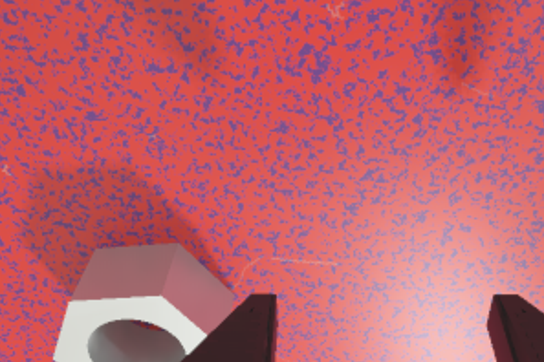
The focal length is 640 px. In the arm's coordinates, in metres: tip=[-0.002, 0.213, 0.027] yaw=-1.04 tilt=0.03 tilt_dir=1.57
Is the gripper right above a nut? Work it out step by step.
Nut: at (147, 295)
Going straight down, the gripper lands at: (376, 216)
Offset right in the picture ~ -0.054 m
Offset up in the picture ~ -0.010 m
Picture right, in the arm's axes = (cos(yaw), sin(yaw)) = (cos(-1.04), sin(-1.04)) = (0.506, -0.862)
Picture up, in the arm's axes = (-sin(yaw), cos(yaw)) = (0.862, 0.506)
Move = offset right * picture right + offset up * picture up = -0.054 * (0.506, -0.862) + (-0.010) * (0.862, 0.506) = (-0.036, 0.041) m
Goal = tip + move = (-0.002, 0.213) + (-0.036, 0.041) = (-0.038, 0.254) m
Distance to move = sqrt((-0.036)**2 + 0.041**2) = 0.055 m
Lined up (within 0.02 m)? 0.055 >= 0.02, so no
